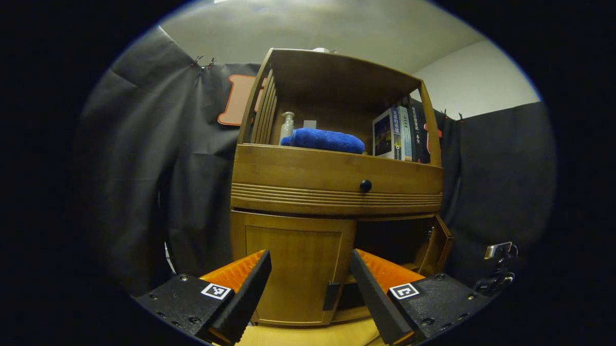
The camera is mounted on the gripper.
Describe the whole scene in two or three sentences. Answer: A wooden piece of furniture with a shelf, a drawer and lower doors stands in front of black sheeting hung around the area. Its shelf holds a bottle, something blue and soft-looking, and a few upright books. Two black and orange gripper fingers with printed square markers reach in from the bottom of the view.
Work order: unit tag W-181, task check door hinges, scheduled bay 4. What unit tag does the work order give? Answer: W-181
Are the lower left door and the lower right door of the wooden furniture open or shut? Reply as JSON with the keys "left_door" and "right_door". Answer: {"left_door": "shut", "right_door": "open"}
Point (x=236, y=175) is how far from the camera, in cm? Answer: 30.1
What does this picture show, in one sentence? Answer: It is a wide-angle view from a gripper facing a wooden cabinet with items on its upper shelf and dark sheeting behind it.
